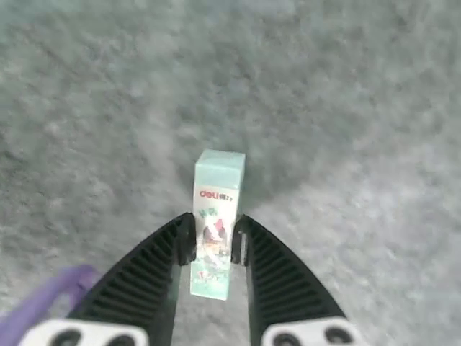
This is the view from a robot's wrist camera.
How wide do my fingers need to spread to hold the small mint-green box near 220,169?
1.5 centimeters
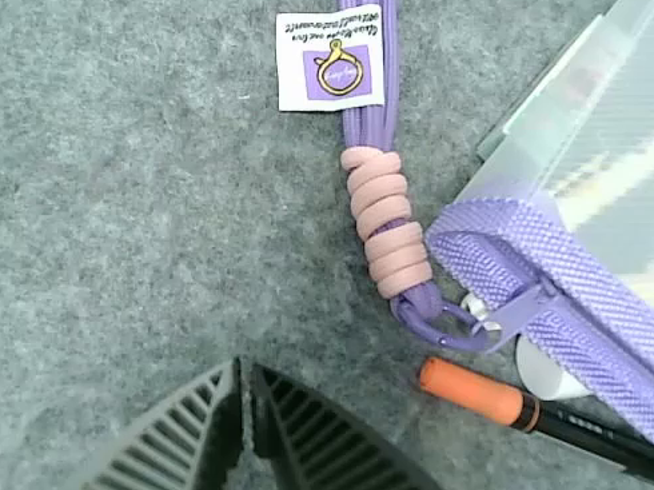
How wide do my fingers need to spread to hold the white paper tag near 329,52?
3.0 centimeters
